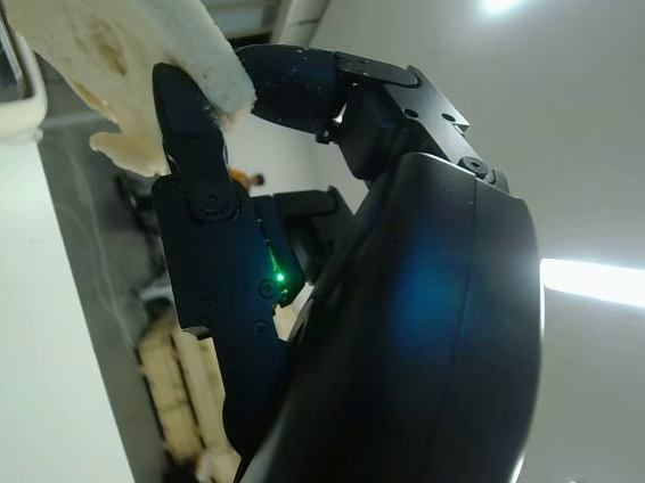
The nearer to the camera, of the surface at (152, 276) and the surface at (557, 232), is the surface at (557, 232).
The camera depth at the surface at (617, 411) is 209 cm.
The estimated depth of the surface at (41, 468) from the camera is 38 cm.
Along the camera's viewing axis, the surface at (84, 424) is 51 cm out.
